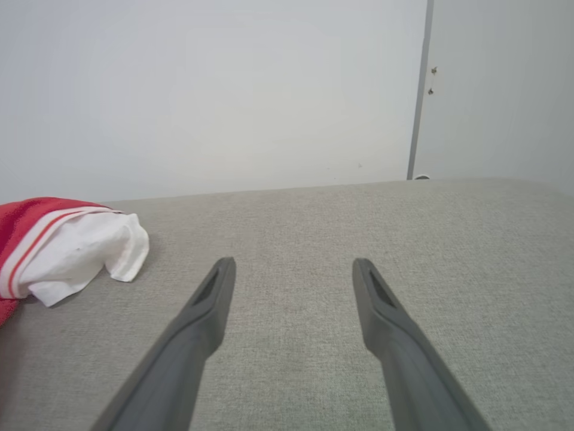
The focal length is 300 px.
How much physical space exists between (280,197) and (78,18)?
1.524 ft

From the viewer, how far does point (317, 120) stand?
566 millimetres

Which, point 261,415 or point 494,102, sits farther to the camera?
point 494,102

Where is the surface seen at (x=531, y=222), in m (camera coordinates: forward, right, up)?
(0.306, 0.261, -0.007)

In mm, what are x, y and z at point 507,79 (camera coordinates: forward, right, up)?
(546, 421, 259)

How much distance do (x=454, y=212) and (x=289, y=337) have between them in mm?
239

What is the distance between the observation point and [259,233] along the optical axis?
1.044 ft

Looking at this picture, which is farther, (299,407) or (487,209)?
(487,209)

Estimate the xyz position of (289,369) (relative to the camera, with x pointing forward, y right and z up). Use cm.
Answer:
(19.0, 0.2, -9.9)

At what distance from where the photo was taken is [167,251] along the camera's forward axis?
0.31m

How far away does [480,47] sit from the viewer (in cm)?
51.9

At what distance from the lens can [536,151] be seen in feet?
2.02

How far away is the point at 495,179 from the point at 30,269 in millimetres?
545

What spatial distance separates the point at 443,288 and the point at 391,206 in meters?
0.14

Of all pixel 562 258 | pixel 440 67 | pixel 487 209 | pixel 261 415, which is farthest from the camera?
pixel 440 67

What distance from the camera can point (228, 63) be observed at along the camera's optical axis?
51.8 centimetres

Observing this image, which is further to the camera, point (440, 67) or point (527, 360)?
point (440, 67)

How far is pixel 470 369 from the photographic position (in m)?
0.18

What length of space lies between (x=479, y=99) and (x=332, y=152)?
303mm

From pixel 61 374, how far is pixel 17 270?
9.7 cm

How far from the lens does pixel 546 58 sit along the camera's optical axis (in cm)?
52.5

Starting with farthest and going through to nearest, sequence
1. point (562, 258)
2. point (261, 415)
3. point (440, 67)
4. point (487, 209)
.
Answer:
point (440, 67) → point (487, 209) → point (562, 258) → point (261, 415)

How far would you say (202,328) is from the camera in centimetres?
8.0
